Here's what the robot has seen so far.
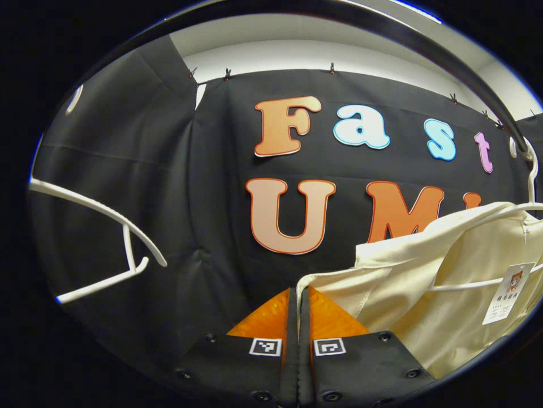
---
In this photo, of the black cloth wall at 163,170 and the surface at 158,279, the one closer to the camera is the surface at 158,279.
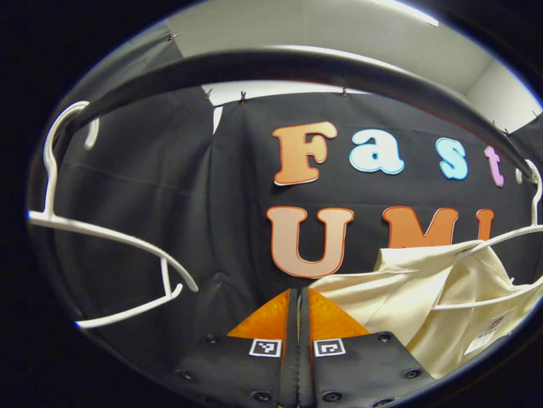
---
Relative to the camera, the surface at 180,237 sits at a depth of 23.0 inches.
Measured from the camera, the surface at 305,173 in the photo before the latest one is 26.1 inches away.
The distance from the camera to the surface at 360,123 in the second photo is 27.5 inches.
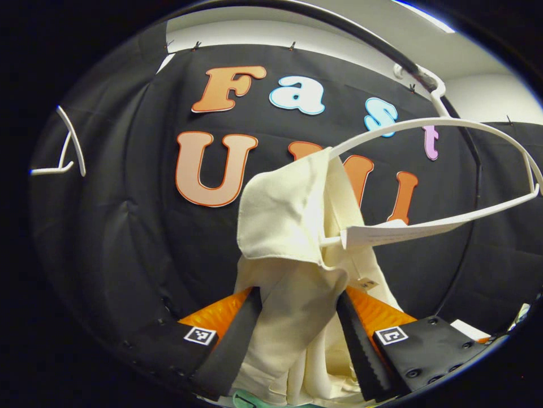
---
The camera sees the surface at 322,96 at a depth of 25.6 inches.
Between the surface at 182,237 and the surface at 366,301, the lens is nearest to the surface at 366,301.
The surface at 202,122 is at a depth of 25.2 inches.
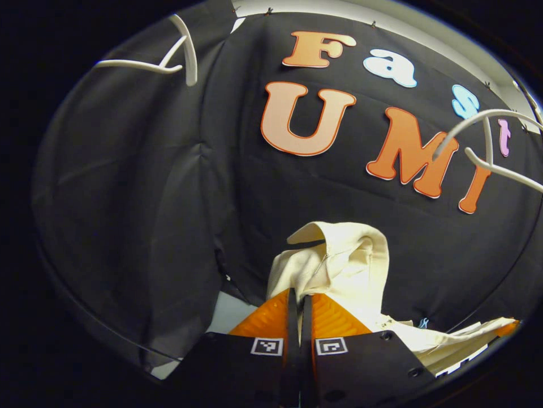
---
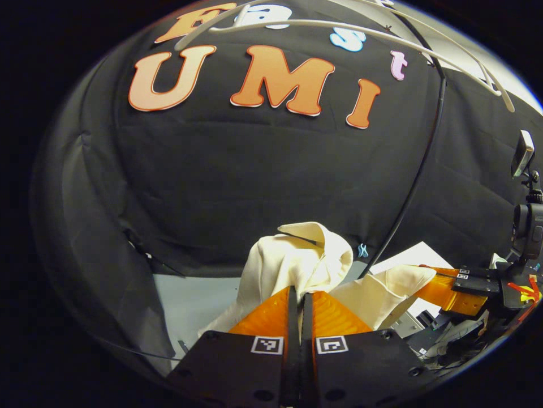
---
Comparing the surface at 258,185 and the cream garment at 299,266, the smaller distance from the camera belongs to the cream garment at 299,266.
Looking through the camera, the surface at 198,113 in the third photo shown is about 25.0 inches away.
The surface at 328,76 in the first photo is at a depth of 26.6 inches.
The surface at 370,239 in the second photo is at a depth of 22.8 inches.
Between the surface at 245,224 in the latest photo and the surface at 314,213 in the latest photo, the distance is 13.9 inches.
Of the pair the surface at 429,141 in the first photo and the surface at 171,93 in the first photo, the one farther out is the surface at 171,93 in the first photo.
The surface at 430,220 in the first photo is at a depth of 19.7 inches.
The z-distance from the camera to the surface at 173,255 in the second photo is 21.4 inches.
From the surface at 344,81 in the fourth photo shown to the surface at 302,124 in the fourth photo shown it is 10.5 inches.
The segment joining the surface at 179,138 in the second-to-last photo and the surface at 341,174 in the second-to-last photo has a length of 23.9 inches.
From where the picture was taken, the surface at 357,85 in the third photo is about 25.2 inches away.
